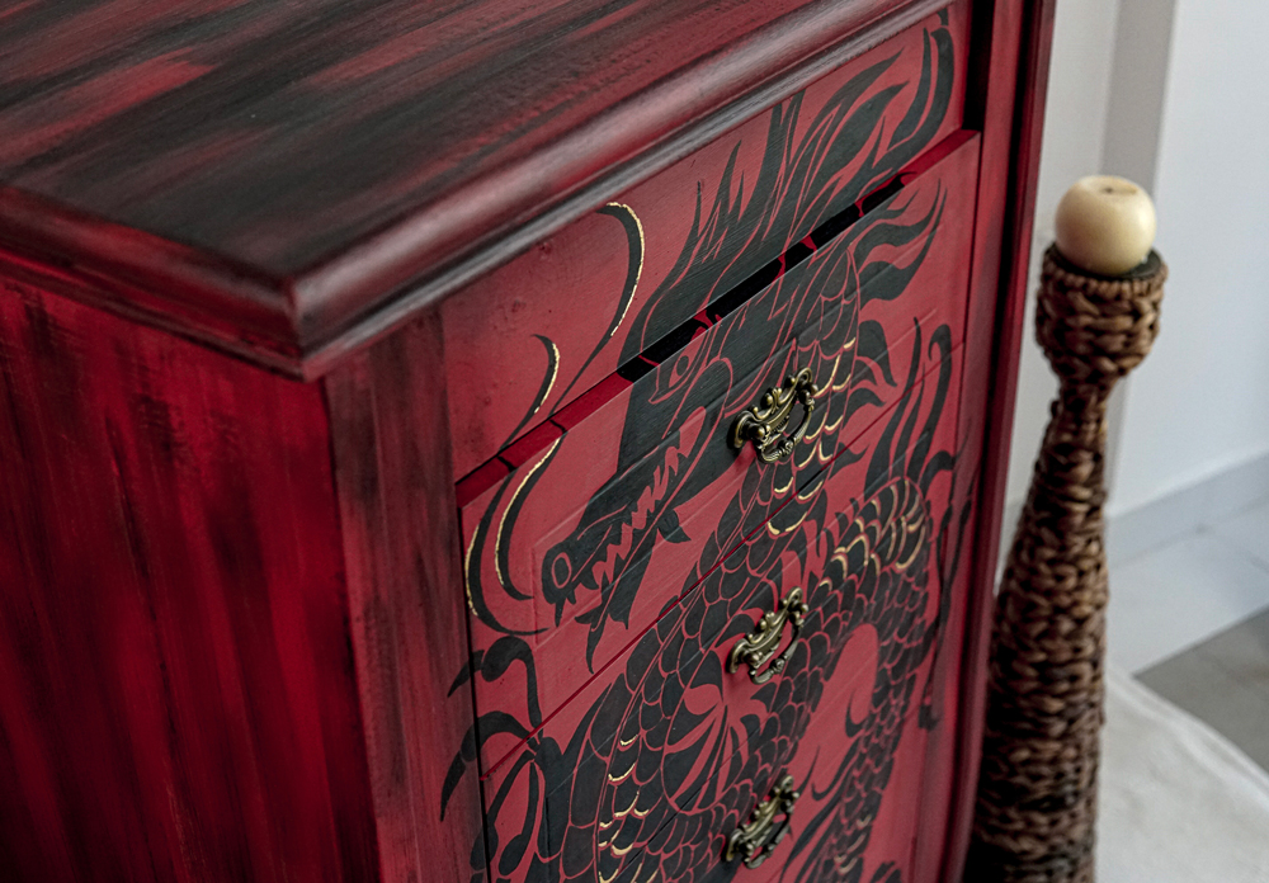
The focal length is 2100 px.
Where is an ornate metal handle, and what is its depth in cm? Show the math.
Pixel: (777, 418)
Opposite edges: (742, 447), (811, 379)
Size in pixels = sqrt((811 - 742)^2 + (447 - 379)^2) = 97 px
True size: about 6.8 cm
Distance from the camera = focal length * true size / size in pixels = 2100 * 6.8 / 97 = 147.2 cm
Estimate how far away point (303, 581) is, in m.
1.204
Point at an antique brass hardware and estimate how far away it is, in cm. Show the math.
Pixel: (769, 640)
Opposite edges: (749, 676), (801, 589)
Size in pixels = sqrt((801 - 749)^2 + (676 - 589)^2) = 101 px
True size: about 7.7 cm
Distance from the camera = focal length * true size / size in pixels = 2100 * 7.7 / 101 = 160.1 cm
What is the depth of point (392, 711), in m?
1.249
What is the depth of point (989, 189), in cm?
167.4
